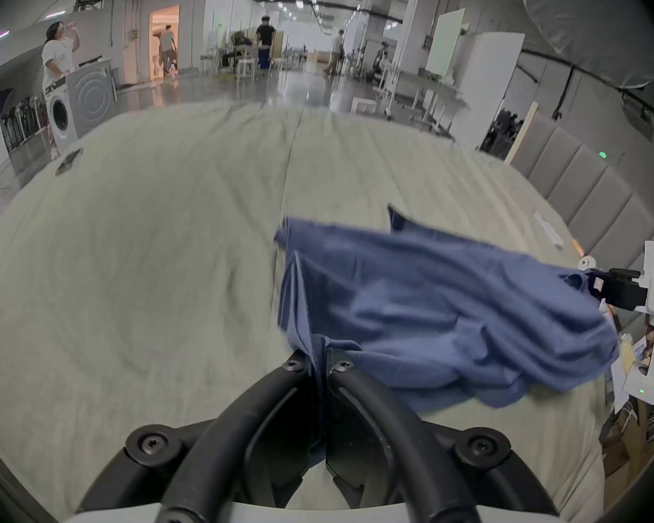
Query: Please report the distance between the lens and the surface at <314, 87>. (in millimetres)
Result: 3505
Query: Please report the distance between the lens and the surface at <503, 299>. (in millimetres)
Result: 249
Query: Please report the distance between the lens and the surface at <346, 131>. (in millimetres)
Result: 599
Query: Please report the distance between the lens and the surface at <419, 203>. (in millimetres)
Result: 411
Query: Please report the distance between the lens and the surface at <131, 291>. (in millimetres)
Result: 198
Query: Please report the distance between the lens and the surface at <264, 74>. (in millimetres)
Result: 3886
